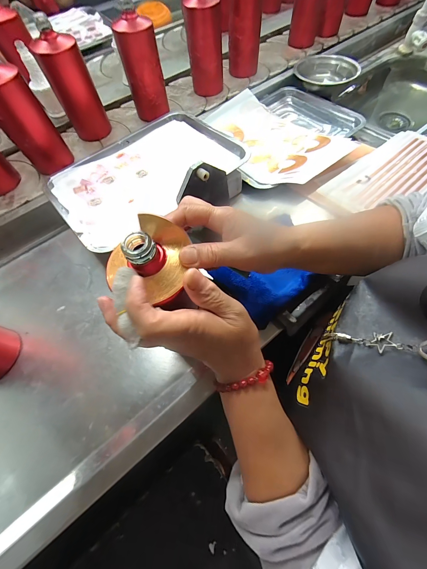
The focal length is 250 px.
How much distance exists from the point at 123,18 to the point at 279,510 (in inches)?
31.21

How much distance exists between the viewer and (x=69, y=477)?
0.321 meters

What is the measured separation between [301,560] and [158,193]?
507mm

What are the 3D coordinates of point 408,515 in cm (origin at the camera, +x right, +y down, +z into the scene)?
(11.2, 13.1, 15.1)

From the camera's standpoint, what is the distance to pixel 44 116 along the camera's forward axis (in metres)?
0.476

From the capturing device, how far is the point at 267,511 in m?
0.224

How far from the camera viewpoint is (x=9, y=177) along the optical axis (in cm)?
52.5

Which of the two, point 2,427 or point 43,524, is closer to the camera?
point 43,524

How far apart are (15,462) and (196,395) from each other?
237mm

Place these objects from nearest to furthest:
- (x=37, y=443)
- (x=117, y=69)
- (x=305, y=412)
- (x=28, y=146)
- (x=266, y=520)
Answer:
1. (x=266, y=520)
2. (x=305, y=412)
3. (x=37, y=443)
4. (x=28, y=146)
5. (x=117, y=69)

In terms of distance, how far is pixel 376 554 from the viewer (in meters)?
0.161

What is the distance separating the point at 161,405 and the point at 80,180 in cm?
43.9

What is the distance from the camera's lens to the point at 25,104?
44.1 centimetres

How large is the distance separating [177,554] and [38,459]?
1.375ft

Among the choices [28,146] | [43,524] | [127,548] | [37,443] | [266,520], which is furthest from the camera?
[127,548]

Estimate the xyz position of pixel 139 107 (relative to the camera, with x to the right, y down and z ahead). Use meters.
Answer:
(-0.182, -0.443, 0.595)

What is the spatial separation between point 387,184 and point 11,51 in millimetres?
892

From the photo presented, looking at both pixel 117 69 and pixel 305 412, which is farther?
pixel 117 69

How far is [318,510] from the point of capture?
22.3 cm

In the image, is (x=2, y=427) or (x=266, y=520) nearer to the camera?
(x=266, y=520)

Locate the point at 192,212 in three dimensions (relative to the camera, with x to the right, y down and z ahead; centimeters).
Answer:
(-1.8, -6.6, 22.0)

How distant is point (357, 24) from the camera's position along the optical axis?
2.449 feet

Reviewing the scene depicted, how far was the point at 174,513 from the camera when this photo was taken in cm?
57.9
